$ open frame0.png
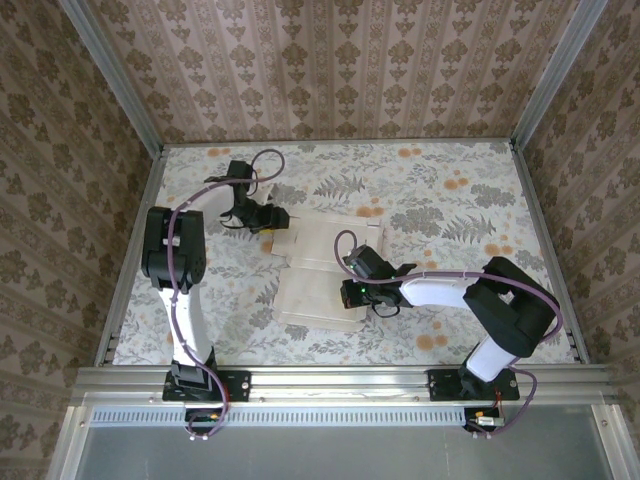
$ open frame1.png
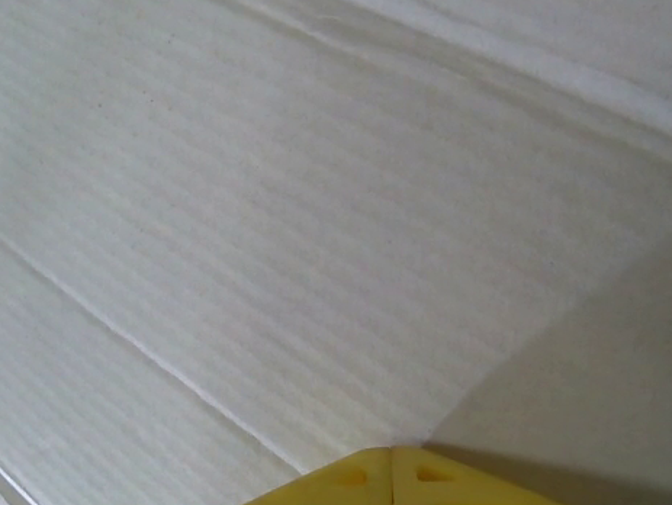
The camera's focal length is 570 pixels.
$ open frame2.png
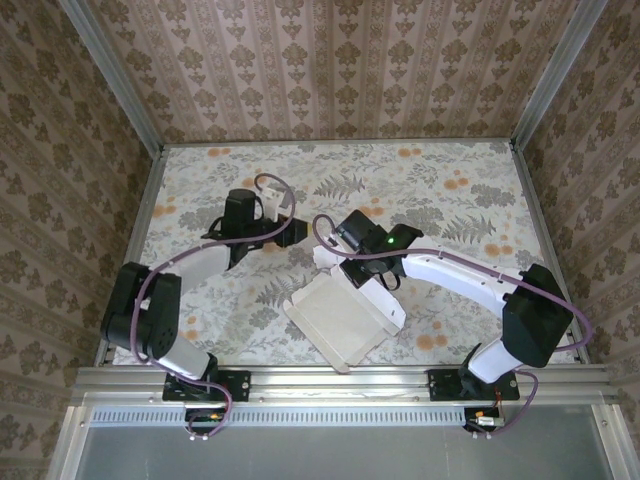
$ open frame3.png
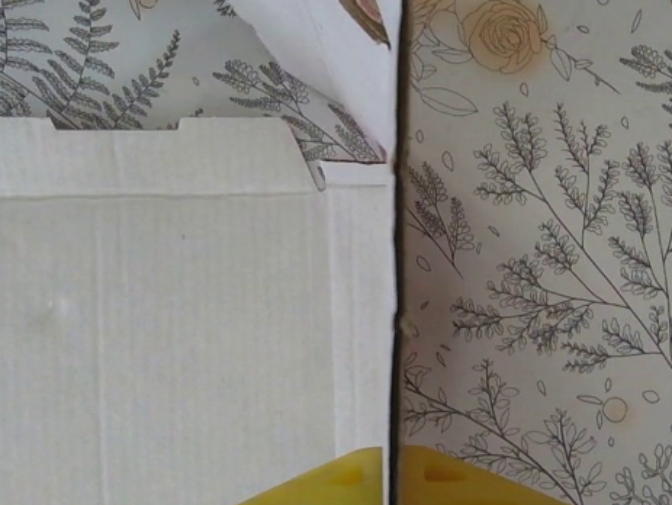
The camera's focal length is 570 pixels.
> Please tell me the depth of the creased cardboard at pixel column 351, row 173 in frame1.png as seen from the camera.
Maybe 3.8 in.
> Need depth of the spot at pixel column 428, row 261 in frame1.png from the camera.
Roughly 3.6 in.
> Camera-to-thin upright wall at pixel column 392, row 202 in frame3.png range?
Roughly 7.8 in from the viewpoint.
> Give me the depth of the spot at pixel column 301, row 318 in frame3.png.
Roughly 7.9 in.
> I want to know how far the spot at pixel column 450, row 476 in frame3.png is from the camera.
It's roughly 3.1 in from the lens.
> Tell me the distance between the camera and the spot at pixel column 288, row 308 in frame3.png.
Depth: 7.9 in.
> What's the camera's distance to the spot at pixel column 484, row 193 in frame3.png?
7.7 in or so.
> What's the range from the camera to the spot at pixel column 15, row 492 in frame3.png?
I'd estimate 8.2 in.
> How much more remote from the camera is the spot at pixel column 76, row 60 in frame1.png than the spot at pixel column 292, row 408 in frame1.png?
That's about 0.9 in.
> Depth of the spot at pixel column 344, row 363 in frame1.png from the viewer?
Its depth is about 3.9 in.
